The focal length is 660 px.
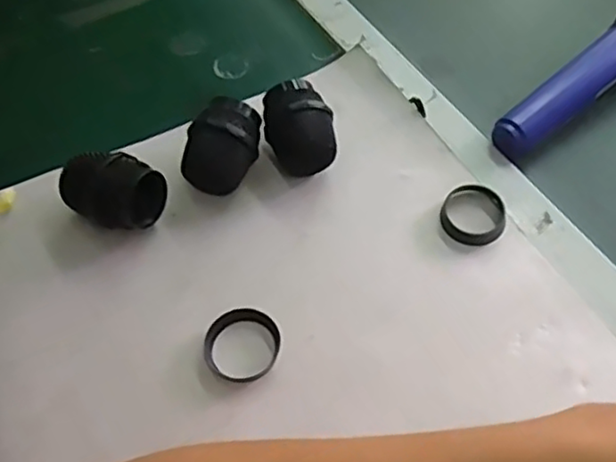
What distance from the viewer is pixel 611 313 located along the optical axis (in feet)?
1.325

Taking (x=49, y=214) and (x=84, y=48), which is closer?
(x=49, y=214)

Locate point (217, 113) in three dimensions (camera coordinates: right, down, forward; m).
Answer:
(-0.061, -0.079, 0.447)

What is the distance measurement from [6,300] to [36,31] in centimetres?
27.9

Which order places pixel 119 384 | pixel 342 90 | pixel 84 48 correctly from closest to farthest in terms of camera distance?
pixel 119 384, pixel 342 90, pixel 84 48

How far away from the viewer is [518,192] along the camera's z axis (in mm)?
457

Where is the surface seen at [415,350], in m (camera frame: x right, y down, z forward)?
(0.066, 0.072, 0.399)

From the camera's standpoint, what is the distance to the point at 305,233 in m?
0.445

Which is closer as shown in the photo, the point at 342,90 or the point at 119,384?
the point at 119,384

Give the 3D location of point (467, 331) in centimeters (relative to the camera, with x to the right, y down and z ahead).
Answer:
(9.8, 6.2, 40.3)

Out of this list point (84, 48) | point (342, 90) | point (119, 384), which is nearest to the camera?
point (119, 384)

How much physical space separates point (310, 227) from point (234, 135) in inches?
3.12

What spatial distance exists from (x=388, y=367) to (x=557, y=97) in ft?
0.809

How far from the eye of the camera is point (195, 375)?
0.390 meters

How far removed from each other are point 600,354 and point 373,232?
6.26 inches

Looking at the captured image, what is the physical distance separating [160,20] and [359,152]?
0.768 feet

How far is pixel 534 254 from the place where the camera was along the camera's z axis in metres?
0.430

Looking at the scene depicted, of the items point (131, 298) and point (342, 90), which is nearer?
point (131, 298)

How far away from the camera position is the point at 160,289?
0.417 metres

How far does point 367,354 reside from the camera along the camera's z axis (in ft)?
1.308

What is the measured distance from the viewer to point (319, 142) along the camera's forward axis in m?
0.459

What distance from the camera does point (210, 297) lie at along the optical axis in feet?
1.351

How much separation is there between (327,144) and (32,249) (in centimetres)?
20.7
